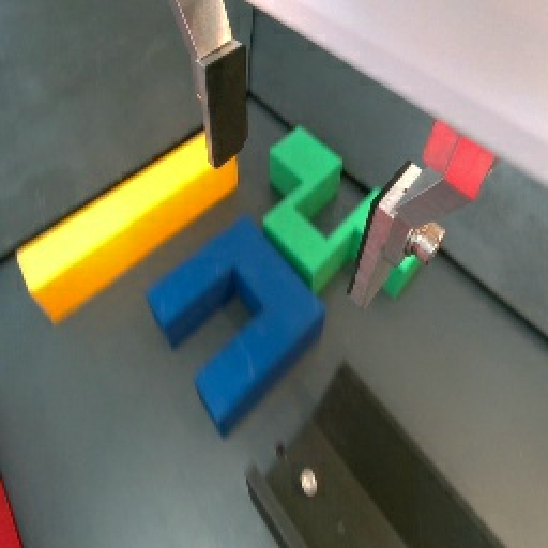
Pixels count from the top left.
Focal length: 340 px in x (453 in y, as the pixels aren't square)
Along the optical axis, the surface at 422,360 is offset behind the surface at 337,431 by 1.5 in.
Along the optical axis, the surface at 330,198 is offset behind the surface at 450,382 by 3.7 in.
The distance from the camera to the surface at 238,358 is 9.2 in.
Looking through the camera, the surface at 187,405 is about 9.8 in away.
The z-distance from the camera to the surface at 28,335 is 10.9 in.
